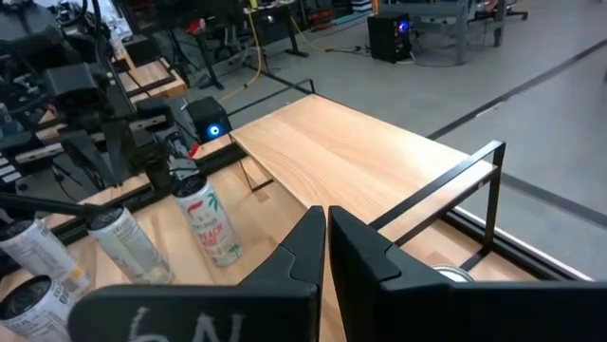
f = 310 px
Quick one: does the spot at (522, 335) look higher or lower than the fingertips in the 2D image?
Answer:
lower
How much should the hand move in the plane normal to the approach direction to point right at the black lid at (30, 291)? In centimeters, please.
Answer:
left by 31.2 / down by 19.1
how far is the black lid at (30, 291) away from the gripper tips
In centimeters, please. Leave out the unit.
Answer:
40.5
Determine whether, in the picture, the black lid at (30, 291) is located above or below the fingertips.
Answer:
below
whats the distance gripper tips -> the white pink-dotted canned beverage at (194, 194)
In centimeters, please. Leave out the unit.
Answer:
33.4
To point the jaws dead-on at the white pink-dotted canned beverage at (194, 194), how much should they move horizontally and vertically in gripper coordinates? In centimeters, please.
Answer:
left by 15.2 / down by 11.8
